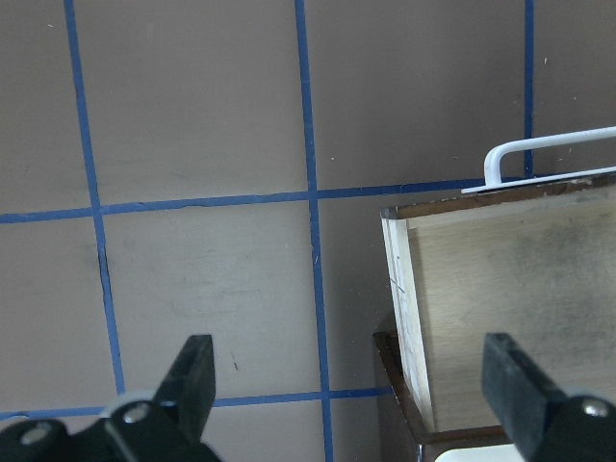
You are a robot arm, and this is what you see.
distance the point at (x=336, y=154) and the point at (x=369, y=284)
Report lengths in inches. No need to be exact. approximately 6 in
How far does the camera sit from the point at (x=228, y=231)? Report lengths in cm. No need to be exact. approximately 50 cm
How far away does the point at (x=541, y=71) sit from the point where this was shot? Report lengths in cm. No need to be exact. approximately 48 cm
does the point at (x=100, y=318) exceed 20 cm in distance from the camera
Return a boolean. true
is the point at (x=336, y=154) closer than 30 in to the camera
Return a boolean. true
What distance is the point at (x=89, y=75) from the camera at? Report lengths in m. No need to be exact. approximately 0.48 m
